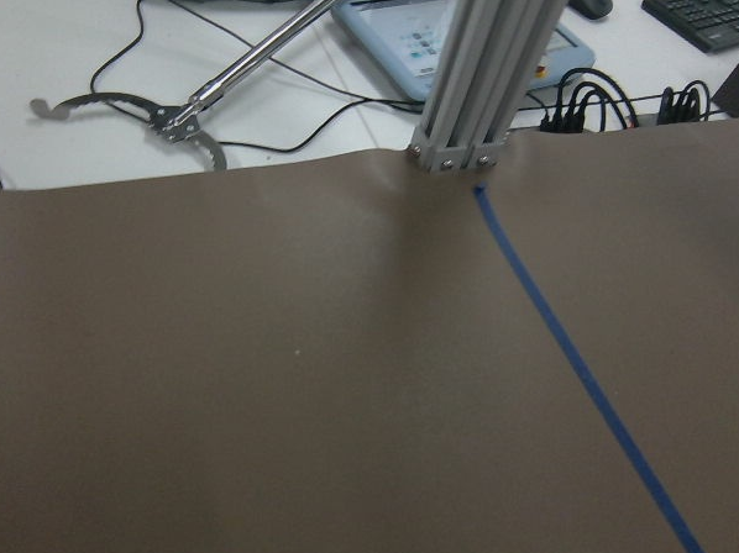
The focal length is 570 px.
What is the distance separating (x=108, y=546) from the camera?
288mm

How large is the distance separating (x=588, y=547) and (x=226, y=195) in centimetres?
31.8

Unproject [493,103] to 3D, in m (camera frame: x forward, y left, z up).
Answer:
(0.396, -0.085, 0.120)

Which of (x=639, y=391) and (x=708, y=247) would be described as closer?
(x=639, y=391)

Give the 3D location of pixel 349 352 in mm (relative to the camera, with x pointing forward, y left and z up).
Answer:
(359, 13, -48)

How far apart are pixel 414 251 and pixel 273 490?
0.180m

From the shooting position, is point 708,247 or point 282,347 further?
point 708,247

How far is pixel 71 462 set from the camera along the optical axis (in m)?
0.298

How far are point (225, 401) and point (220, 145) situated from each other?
0.277 meters

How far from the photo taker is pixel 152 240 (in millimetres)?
353

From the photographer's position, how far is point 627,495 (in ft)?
1.221

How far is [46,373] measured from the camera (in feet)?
1.017

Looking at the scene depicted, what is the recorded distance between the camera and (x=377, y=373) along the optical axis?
359mm

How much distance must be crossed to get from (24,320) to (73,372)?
1.61 inches

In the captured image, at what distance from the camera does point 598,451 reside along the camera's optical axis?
37.9 centimetres

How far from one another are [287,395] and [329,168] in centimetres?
16.2

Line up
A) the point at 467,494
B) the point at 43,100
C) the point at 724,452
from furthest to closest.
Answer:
the point at 43,100
the point at 724,452
the point at 467,494

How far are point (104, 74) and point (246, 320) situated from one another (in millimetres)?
349

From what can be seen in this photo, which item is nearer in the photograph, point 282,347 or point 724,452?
point 282,347

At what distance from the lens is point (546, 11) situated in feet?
1.124

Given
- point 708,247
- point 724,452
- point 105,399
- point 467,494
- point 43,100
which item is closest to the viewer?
point 105,399

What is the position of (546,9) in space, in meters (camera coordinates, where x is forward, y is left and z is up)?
(0.341, -0.105, 0.159)

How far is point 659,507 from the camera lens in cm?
37.5
